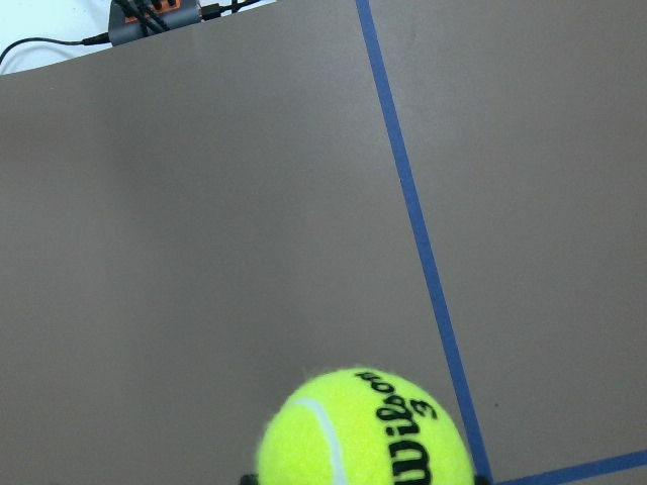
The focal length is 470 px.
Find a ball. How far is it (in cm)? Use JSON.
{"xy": [356, 426], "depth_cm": 12.8}
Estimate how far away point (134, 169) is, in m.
0.377
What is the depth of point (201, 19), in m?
0.460
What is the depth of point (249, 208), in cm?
36.7
